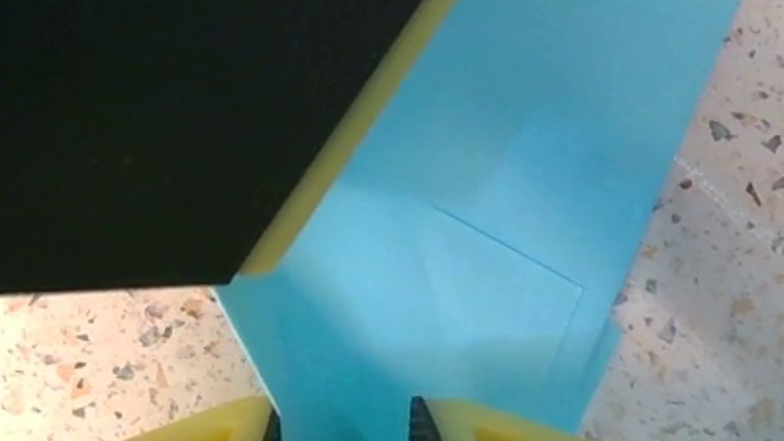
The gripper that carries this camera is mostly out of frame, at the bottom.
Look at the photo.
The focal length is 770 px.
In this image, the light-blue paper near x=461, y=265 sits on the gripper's right.
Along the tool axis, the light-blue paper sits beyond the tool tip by 4 cm.
